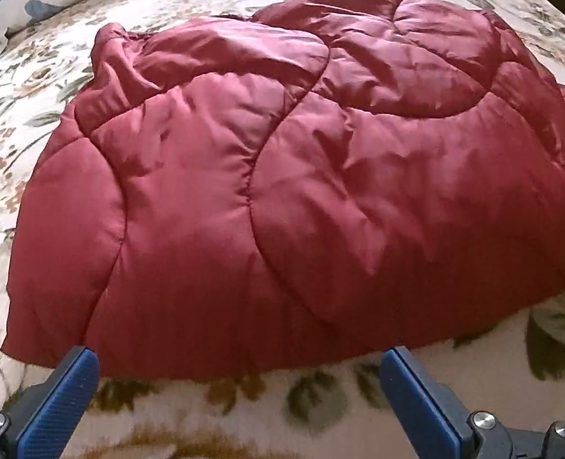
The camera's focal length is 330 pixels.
**In this picture, how far from the camera is pixel (116,168)? (Unit: centimetres) Roughly is fine.**
About 16 cm

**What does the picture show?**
A dark red, shiny quilted padded item lies on a cream fabric with a leafy floral pattern, with two blue gripper fingers at the bottom edge.

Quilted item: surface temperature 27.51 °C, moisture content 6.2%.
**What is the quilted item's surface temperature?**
The quilted item's surface temperature is 27.51 °C.

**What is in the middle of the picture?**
A dark red quilted padded item

**Quick one: the dark red quilted padded garment seen at (309,179) nearer the lens than pixel (100,144)? Reply YES or NO.**
YES

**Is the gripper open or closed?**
The gripper is open.

